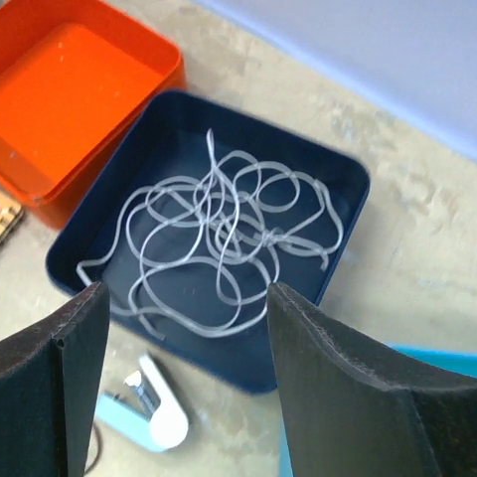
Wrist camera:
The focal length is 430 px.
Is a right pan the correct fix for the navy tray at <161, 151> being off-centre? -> no
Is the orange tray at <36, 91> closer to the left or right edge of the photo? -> left
